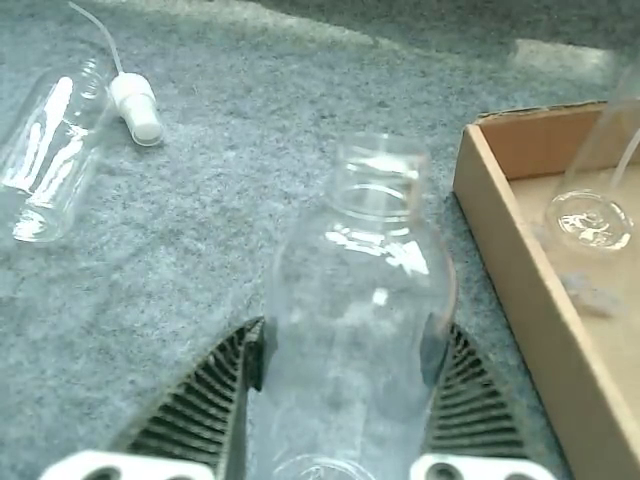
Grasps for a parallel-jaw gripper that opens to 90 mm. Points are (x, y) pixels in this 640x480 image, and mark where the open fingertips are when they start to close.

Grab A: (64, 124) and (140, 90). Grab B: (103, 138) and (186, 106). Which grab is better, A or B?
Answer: B

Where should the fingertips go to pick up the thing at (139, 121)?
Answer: [[103, 129], [179, 106]]

